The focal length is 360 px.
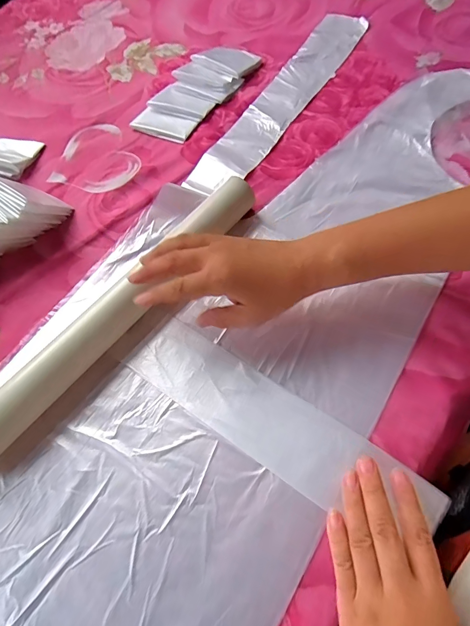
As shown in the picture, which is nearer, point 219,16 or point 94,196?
point 94,196

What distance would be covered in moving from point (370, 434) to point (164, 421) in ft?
0.559

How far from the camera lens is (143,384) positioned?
1.047 feet

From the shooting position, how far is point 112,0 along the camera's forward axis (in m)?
0.607

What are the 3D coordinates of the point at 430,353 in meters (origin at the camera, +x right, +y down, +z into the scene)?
(0.172, 0.035, 0.315)

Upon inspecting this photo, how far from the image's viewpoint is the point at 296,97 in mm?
472

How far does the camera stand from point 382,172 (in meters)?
0.407

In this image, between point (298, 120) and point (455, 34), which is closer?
point (298, 120)

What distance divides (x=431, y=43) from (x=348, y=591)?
2.142 feet

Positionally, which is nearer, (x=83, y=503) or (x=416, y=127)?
(x=83, y=503)

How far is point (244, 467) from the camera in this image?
284 mm

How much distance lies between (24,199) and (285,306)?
293 mm

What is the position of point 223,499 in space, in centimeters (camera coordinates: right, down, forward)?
(-0.9, 14.4, 27.5)

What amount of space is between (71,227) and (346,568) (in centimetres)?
41.0

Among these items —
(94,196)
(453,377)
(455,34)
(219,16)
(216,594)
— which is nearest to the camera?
(216,594)

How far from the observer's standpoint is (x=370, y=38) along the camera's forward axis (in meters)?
0.512

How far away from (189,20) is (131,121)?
0.803 feet

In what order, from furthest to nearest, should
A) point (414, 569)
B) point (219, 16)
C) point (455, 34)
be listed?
point (219, 16) → point (455, 34) → point (414, 569)

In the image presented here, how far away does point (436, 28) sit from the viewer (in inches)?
20.45

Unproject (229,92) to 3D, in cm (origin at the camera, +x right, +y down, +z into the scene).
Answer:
(-0.7, -29.7, 48.1)

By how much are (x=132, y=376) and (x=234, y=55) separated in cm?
47.0

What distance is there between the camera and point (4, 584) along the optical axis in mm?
257

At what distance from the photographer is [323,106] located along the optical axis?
46.2cm
